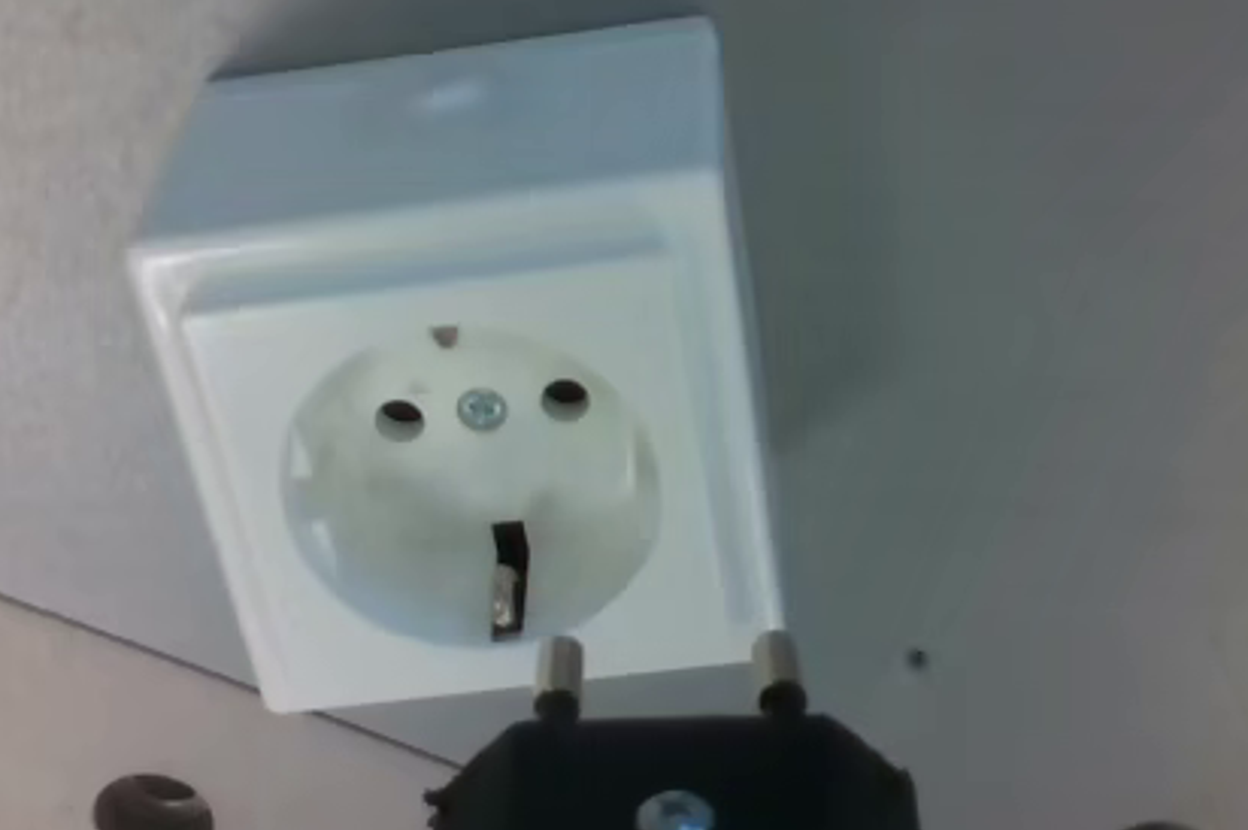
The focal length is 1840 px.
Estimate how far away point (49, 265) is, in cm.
23.5
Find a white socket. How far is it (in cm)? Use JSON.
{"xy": [440, 280], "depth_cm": 18.2}
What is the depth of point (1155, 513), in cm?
25.2
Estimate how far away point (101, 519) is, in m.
0.254
